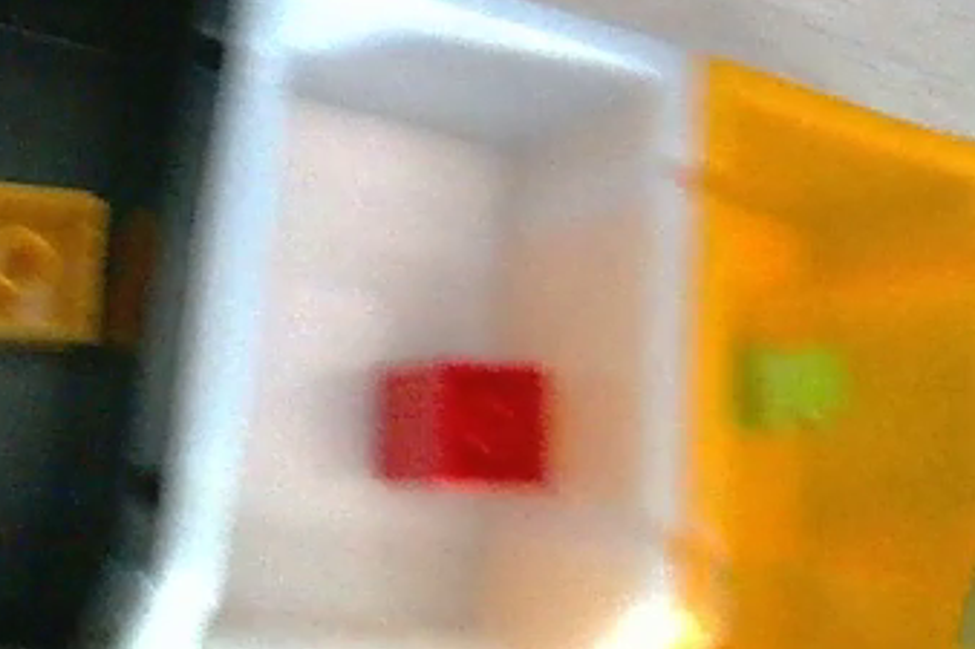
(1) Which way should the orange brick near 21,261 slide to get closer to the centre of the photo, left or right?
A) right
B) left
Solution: A
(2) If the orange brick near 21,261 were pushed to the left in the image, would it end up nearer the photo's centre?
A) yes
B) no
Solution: B
